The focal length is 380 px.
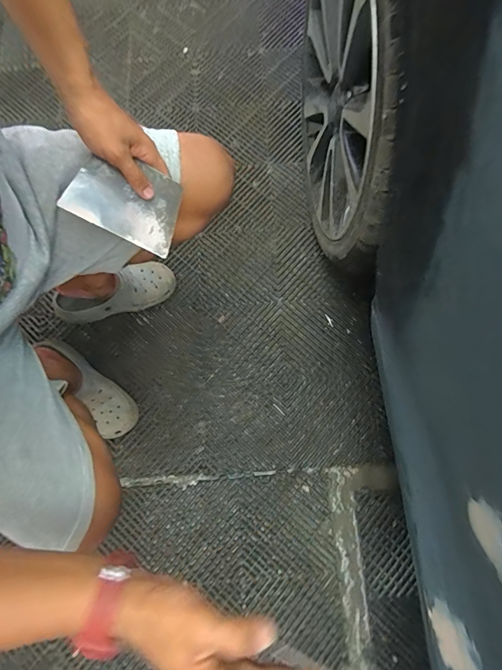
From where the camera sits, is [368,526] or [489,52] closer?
[489,52]

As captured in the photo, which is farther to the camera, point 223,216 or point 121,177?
point 223,216

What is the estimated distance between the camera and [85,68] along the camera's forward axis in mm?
413

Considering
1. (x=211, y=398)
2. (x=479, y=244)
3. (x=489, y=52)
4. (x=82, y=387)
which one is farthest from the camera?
(x=211, y=398)

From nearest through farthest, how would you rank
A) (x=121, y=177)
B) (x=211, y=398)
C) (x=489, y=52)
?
1. (x=489, y=52)
2. (x=121, y=177)
3. (x=211, y=398)

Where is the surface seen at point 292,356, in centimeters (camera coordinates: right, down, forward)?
(10.2, 5.3, 93.0)

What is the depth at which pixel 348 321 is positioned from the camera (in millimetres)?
946

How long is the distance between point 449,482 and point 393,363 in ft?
0.481

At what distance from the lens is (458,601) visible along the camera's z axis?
15.95 inches

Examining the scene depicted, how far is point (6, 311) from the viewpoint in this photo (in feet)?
1.548

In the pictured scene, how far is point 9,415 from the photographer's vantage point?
17.99 inches

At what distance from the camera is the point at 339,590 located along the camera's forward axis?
2.646ft

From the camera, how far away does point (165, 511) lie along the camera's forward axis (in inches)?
33.59

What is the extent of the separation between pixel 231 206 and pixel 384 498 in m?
0.819

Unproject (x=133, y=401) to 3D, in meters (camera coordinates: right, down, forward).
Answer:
(-0.279, 0.158, 0.898)

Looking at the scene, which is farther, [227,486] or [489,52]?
[227,486]

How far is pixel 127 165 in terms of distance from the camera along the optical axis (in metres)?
0.468

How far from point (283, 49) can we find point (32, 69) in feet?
2.496

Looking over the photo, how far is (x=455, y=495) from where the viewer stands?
38.1 cm

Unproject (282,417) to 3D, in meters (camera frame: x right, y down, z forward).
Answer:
(0.075, 0.196, 0.901)

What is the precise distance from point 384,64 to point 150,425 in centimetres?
81.1

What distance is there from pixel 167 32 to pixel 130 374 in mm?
1069

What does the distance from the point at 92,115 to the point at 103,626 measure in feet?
1.676
